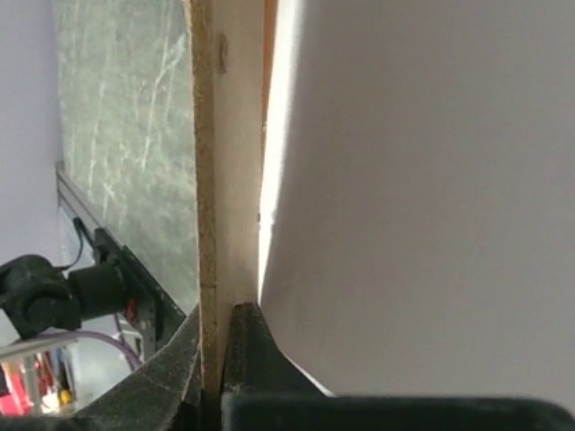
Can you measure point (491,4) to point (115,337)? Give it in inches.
~25.1 in
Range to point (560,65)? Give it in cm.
~24.5 cm
